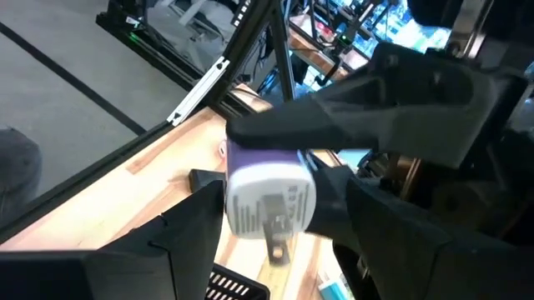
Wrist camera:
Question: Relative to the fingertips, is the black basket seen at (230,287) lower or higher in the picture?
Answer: lower

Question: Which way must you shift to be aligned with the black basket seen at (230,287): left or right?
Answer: left

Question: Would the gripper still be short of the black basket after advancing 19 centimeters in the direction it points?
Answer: no

